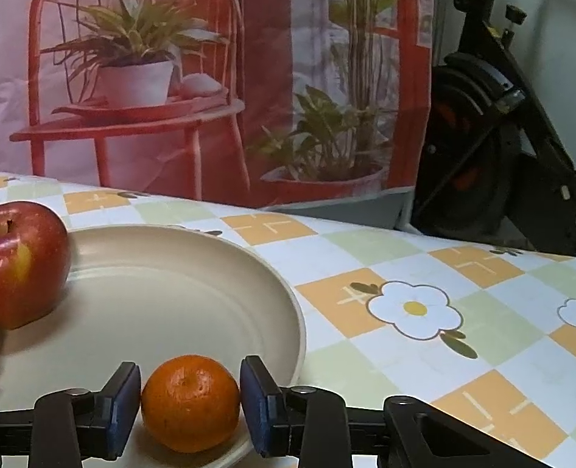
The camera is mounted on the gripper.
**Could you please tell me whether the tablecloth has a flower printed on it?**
Yes, a white flower

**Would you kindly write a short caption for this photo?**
A robot gripper reaches for a small orange fruit in a pale dish beside a red apple, with potted plants in the background.

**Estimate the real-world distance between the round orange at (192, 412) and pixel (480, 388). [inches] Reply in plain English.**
The real-world distance between the round orange at (192, 412) and pixel (480, 388) is approximately 5.7 in.

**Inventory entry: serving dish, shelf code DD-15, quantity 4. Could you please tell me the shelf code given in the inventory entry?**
DD-15

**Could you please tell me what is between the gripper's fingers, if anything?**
A small orange fruit

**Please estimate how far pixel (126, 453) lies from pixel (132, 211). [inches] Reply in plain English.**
The real-world distance between pixel (126, 453) and pixel (132, 211) is approximately 9.5 in.

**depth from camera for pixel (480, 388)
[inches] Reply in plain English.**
Along the camera's viewing axis, pixel (480, 388) is 7.8 in out.

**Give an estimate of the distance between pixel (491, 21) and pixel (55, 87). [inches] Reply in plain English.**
The 3D distance between pixel (491, 21) and pixel (55, 87) comes to 40.7 in.

